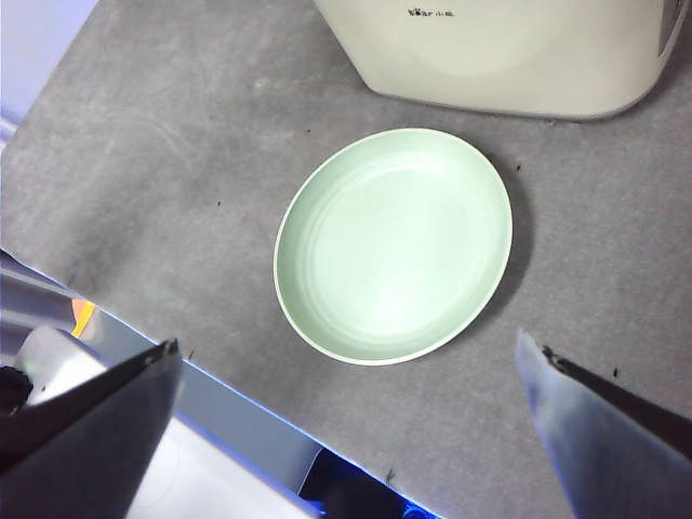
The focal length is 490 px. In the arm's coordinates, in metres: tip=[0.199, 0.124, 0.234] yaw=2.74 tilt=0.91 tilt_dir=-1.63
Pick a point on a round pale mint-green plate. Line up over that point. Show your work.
Round pale mint-green plate: at (314, 199)
Going straight down, the gripper lands at: (488, 443)
Offset right in the image ~ -0.122 m
Offset up in the image ~ 0.201 m
Image right, in the arm's axes = (cos(yaw), sin(yaw)) = (cos(2.74), sin(2.74)) = (-0.920, 0.391)
Image up, in the arm's axes = (-sin(yaw), cos(yaw)) = (-0.391, -0.920)
Move = offset right * image right + offset up * image up = -0.122 * (-0.920, 0.391) + 0.201 * (-0.391, -0.920) = (0.034, -0.233) m
Goal = tip + move = (0.199, 0.124) + (0.034, -0.233) = (0.233, -0.109) m
Distance to move = sqrt(0.034**2 + (-0.233)**2) = 0.235 m
Lined up before the move (within 0.02 m)? 0.235 >= 0.02, so no
